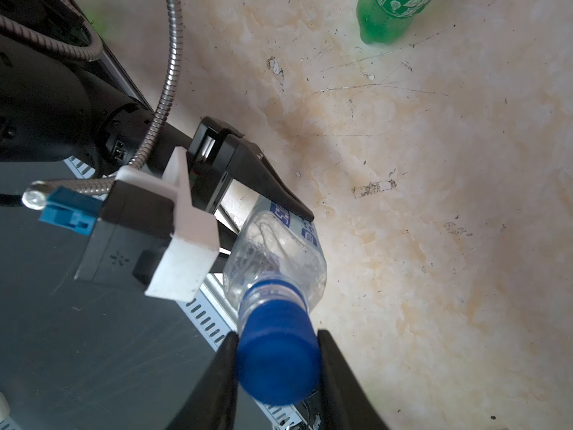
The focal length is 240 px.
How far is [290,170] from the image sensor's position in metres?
0.32

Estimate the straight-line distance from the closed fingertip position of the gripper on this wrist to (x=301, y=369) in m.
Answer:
0.02

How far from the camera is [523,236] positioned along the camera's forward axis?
33.9 cm

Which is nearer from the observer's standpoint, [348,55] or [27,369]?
[348,55]

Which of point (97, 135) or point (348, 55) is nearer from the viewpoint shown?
point (97, 135)

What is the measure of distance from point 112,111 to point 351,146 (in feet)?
0.84

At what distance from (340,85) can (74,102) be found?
0.27 meters

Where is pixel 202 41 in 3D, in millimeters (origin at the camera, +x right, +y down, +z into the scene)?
(-104, -200, 291)

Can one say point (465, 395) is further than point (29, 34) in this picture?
Yes

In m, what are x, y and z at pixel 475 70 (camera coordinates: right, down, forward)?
(0.233, -0.167, 0.303)

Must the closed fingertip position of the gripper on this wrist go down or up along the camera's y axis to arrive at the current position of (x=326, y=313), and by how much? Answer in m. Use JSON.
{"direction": "down", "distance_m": 0.083}

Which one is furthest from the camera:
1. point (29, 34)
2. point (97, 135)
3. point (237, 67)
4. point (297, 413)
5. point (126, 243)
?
point (297, 413)

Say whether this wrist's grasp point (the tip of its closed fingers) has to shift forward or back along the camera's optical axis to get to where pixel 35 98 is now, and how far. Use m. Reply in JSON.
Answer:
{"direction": "forward", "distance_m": 0.028}

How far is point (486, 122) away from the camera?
31.4 cm

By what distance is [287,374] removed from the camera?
7.7cm

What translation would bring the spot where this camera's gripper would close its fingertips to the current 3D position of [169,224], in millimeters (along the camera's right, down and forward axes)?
(-50, -45, 12)

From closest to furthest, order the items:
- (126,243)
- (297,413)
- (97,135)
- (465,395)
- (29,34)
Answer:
(126,243) < (29,34) < (97,135) < (297,413) < (465,395)

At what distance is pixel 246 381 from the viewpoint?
7.6 cm

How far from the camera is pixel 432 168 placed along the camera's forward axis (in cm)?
32.2

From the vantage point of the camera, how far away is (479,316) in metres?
0.36

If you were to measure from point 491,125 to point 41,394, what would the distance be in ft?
2.43

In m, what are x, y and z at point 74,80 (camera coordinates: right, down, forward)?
(-0.135, -0.079, 0.147)

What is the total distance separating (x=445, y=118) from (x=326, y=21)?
188 millimetres

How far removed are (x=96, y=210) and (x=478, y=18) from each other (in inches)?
16.88

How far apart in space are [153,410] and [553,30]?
729mm

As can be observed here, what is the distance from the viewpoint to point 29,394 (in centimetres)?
36.5

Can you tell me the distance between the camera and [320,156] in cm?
31.6
